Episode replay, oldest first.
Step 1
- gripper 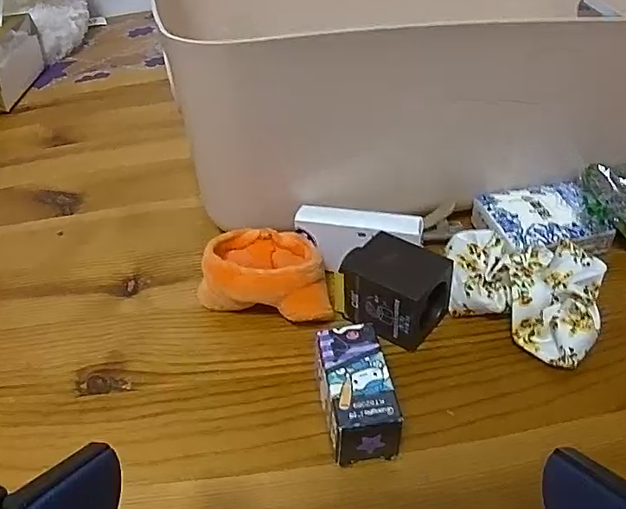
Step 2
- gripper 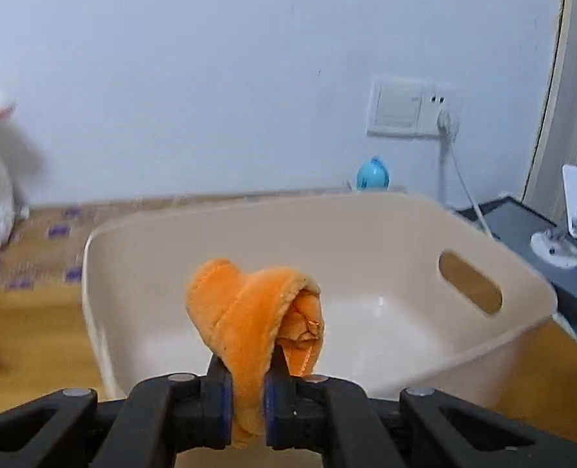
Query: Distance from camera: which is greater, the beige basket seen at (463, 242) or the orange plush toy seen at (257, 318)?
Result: beige basket
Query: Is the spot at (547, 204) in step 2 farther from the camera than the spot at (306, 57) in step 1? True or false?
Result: True.
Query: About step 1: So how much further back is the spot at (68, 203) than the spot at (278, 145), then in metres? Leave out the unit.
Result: 0.093
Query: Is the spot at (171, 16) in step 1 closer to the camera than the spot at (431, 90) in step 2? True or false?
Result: True.
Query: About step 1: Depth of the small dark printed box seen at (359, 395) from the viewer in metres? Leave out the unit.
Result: 0.231
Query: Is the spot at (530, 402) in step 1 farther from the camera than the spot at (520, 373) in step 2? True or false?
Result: False.
